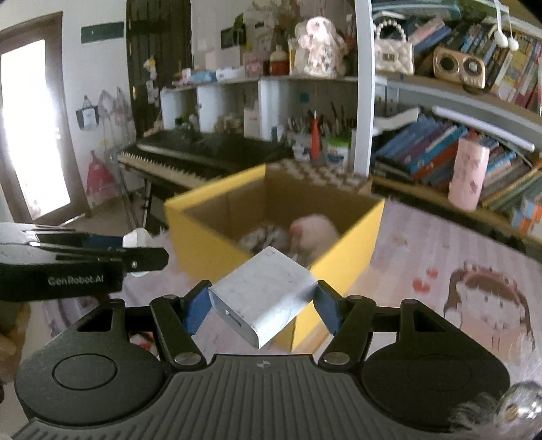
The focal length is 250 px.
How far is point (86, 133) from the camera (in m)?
1.861
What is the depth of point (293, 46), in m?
0.560
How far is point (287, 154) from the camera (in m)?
0.793
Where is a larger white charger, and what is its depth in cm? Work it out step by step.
Location: (264, 293)
Endpoints: (228, 324), (297, 263)
Size in the image = sqrt((297 - 228)**2 + (324 - 263)**2) = 92 px
Physical size ~ 4.8 cm
Distance = focal length * physical size / size in the image = 250 * 4.8 / 92 = 13.0 cm
